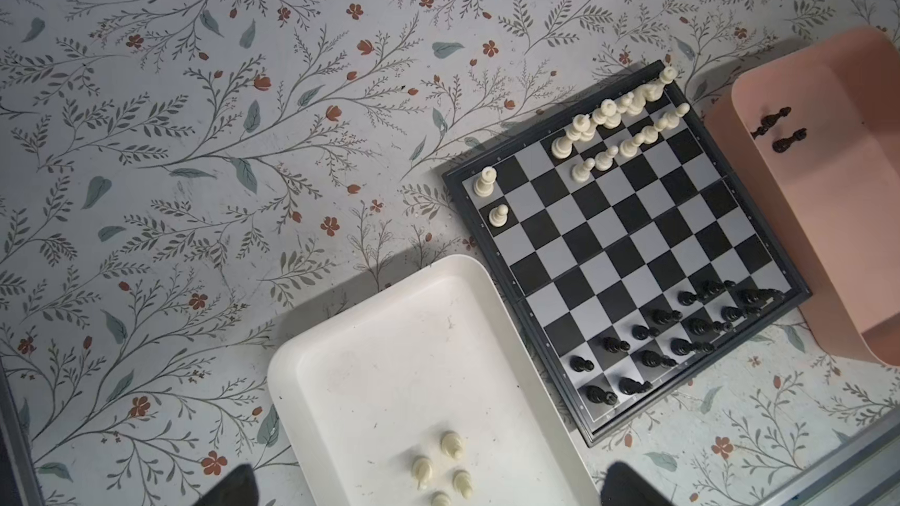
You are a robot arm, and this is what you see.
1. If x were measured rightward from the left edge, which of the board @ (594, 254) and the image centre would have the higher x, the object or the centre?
The object.
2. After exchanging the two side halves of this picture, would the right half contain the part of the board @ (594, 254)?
No.
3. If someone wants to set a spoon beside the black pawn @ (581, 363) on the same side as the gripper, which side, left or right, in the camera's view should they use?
Left.
